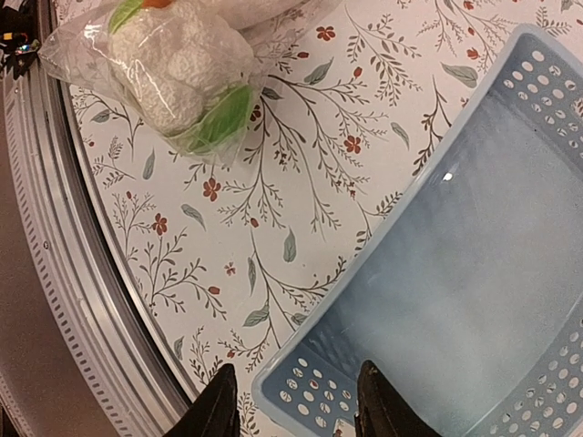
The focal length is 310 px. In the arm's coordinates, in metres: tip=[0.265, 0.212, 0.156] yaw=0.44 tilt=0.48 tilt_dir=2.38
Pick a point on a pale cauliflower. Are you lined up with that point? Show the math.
Pale cauliflower: pixel (177, 55)
Where the gripper would land: (318, 319)
Error right in the image: about -0.075 m
Error up in the image: about 0.148 m
Image right, in the arm's axes = (cos(yaw), sin(yaw)) = (cos(0.44), sin(0.44)) = (0.905, 0.426)
Image up, in the arm's axes = (-sin(yaw), cos(yaw)) = (-0.426, 0.905)
Move = error right * image right + error up * image up = -0.075 * (0.905, 0.426) + 0.148 * (-0.426, 0.905) = (-0.131, 0.102) m
Goal = tip + move = (0.265, 0.212) + (-0.131, 0.102) = (0.134, 0.314) m
Distance to move = sqrt((-0.131)^2 + 0.102^2) = 0.166 m
Lined up (within 0.02 m)? 0.166 >= 0.02, so no
